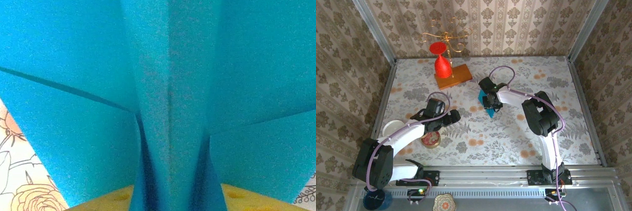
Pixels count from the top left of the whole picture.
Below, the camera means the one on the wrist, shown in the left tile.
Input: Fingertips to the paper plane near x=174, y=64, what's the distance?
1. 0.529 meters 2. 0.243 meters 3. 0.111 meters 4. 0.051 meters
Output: 4
